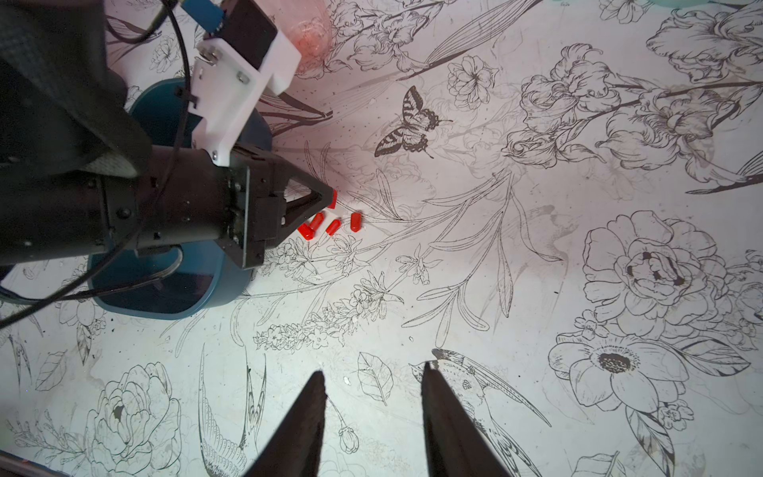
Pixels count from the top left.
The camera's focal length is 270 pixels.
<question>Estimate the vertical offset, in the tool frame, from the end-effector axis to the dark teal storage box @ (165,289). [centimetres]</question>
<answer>11.6 cm down</answer>
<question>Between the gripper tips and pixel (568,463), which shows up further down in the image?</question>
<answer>pixel (568,463)</answer>
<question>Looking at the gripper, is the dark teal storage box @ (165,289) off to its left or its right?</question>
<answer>left</answer>
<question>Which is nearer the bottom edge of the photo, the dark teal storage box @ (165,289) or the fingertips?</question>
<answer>the fingertips</answer>
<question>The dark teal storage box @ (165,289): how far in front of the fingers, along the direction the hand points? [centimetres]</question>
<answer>20.1 cm</answer>
